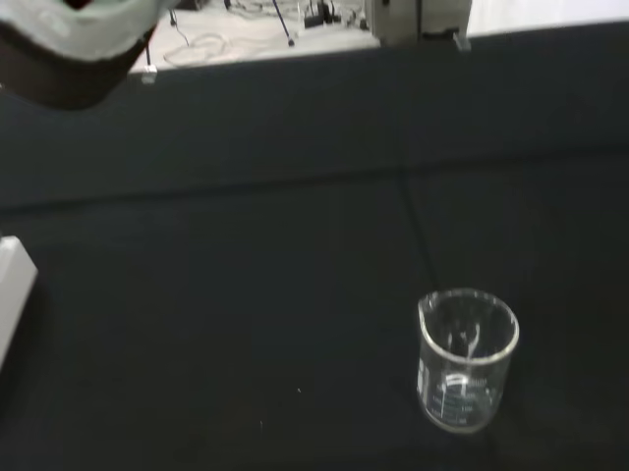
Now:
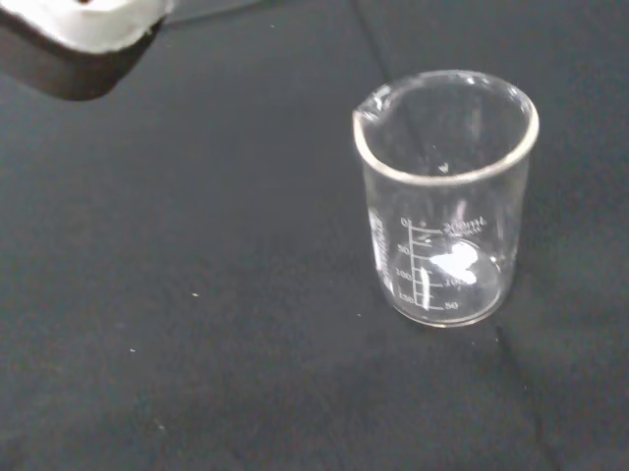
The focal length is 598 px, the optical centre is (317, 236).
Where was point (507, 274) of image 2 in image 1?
[495, 407]
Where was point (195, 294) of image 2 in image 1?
[301, 392]
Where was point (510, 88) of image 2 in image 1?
[506, 308]
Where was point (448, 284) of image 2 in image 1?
[463, 409]
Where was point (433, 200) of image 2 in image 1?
[460, 368]
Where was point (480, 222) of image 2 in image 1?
[484, 381]
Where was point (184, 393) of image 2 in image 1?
[298, 456]
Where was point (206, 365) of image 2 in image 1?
[311, 440]
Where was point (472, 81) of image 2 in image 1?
[484, 298]
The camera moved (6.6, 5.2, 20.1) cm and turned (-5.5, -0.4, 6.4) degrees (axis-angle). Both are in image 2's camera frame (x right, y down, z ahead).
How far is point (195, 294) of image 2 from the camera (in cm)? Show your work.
In image 1: (301, 392)
Lens distortion: small
With the camera's turn undone = (301, 392) rotated by (5.5, 0.4, -6.4) degrees = (319, 333)
Disparity in x = 319 - 195 = 124 px
Pixels from centre = 319 - 317 = 2 px
Depth = (focal length · move right - pixels from centre · move ahead) / disparity = (598 · 6.6 - 2 · 20.1) / 124 = (3946.8 - 40.2) / 124 = 3906.6 / 124 = 31.5 cm
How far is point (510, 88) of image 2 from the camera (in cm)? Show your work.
In image 1: (506, 308)
Lens distortion: small
With the camera's turn undone = (506, 308) rotated by (5.5, 0.4, -6.4) degrees = (513, 229)
Disparity in y = 229 - 88 = 141 px
Pixels from centre = 229 - 236 = -7 px
Depth = (focal length · move down - pixels from centre · move ahead) / disparity = (598 · 5.2 - (-7) · 20.1) / 141 = (3109.6 - (-140.7)) / 141 = 3250.3 / 141 = 23.1 cm
